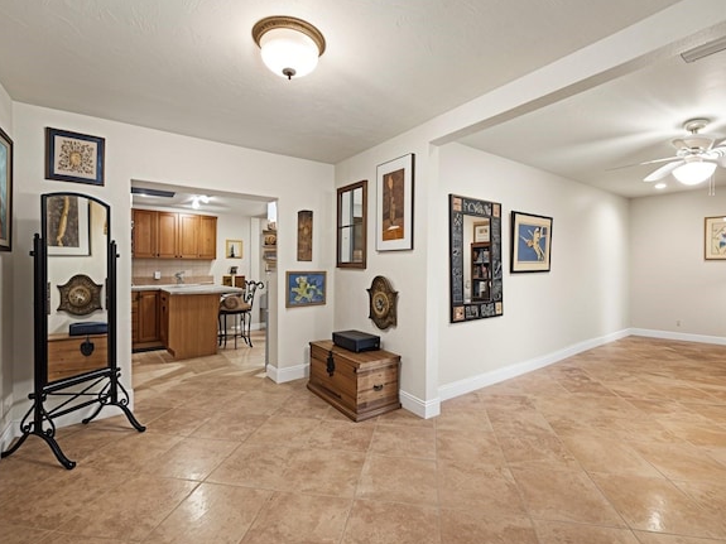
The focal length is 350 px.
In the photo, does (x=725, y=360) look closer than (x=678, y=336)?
Yes

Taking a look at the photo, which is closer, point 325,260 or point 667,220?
point 325,260

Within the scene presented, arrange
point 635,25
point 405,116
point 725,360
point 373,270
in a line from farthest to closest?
point 725,360, point 373,270, point 405,116, point 635,25

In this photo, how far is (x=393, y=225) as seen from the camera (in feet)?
10.5

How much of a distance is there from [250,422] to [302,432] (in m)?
0.48

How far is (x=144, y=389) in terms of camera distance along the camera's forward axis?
363 cm

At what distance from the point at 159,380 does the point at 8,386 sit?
1.45 meters

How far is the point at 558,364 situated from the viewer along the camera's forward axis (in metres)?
4.45

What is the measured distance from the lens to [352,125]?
2940mm

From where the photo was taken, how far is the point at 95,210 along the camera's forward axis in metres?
2.70

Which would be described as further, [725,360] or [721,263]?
[721,263]

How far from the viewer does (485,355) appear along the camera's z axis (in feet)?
12.0

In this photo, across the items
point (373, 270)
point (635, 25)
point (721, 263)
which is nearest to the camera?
point (635, 25)

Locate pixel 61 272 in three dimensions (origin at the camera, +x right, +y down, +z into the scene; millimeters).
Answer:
(-2131, 1, 2542)

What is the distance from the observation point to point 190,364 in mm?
4610

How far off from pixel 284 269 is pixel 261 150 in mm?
1253

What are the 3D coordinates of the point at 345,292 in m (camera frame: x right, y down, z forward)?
(-0.19, 0.23, 3.93)

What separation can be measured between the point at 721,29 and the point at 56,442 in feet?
14.3

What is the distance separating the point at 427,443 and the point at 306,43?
2.58 m

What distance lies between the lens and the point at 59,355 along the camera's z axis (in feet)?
8.31

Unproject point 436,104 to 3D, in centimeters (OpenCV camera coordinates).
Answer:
(54, -122, 254)

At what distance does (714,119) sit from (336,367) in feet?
12.4

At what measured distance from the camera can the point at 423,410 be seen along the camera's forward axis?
2.91m
